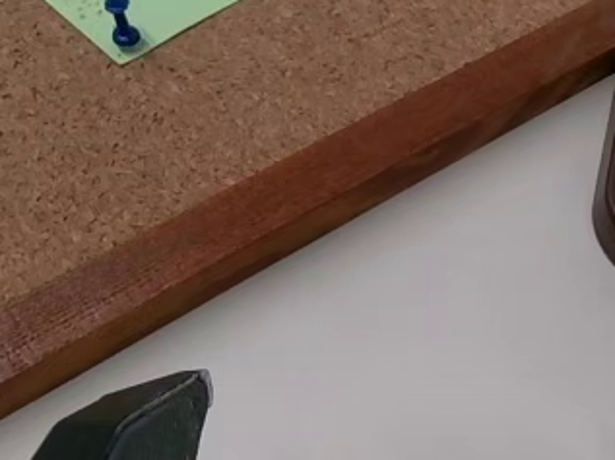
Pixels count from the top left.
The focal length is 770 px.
**Find the distance between the dark blue pushpin at 123,22 and the camera.**
About 22.2 centimeters.

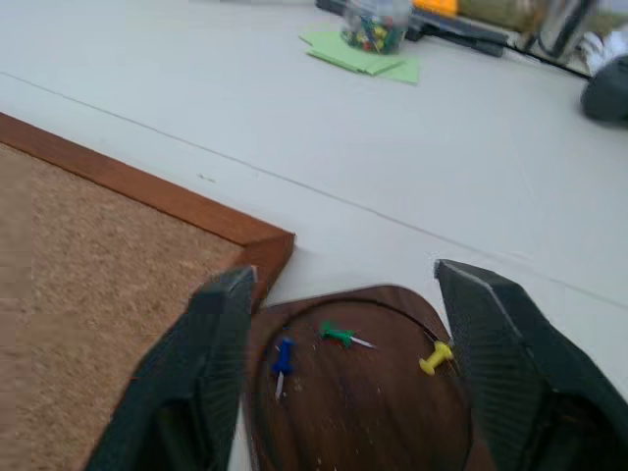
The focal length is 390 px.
**Find the distance between the tray at 368,393 and the camera.**
About 13.8 centimeters.

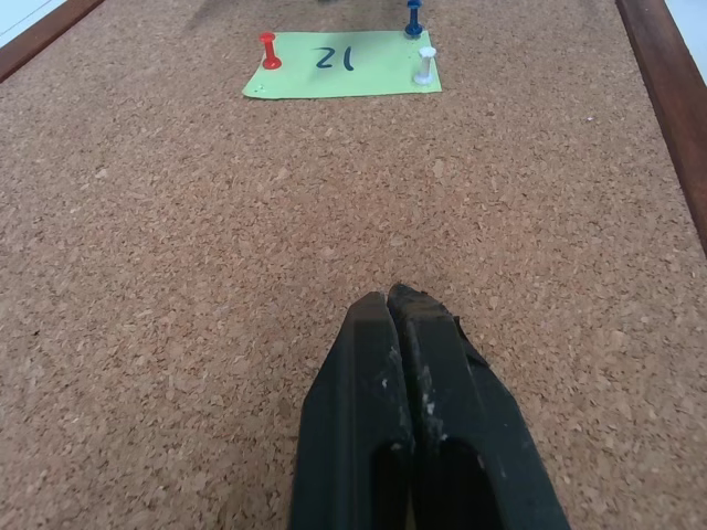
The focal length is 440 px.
**Find the distance between the dark blue pin at 413,19 and the camera.**
About 18.3 centimeters.

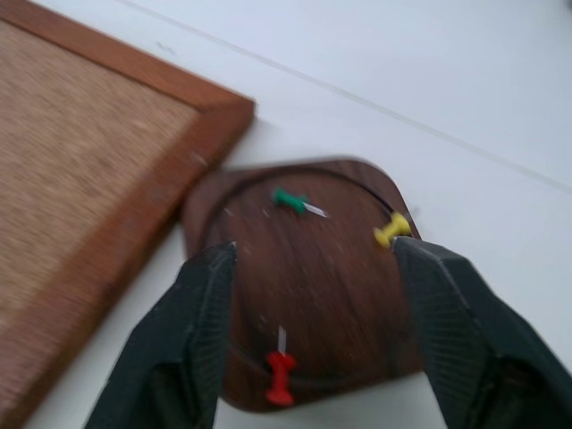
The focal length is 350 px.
**Find the distance between the tray at 308,278 and the camera.**
About 12.1 centimeters.

